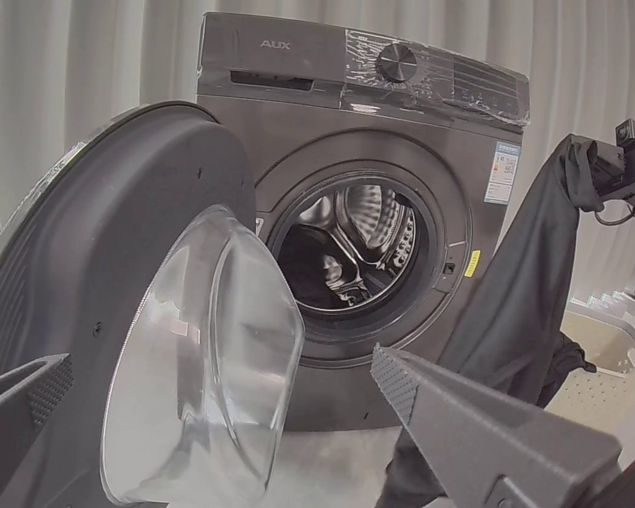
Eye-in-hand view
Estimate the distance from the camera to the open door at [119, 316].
14.7 centimetres
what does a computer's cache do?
it keeps recently or often used data close at hand so it can be reached faster.
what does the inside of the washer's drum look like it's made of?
it looks like shiny metal, probably stainless steel.
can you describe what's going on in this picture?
a dark front-loading washing machine stands in front of pale curtains with its round door swung open. two dark gripper jaws reach in from the bottom corners, and some black fabric hangs on the right from what looks like another robot arm. there's also a light-colored basket at the right edge.
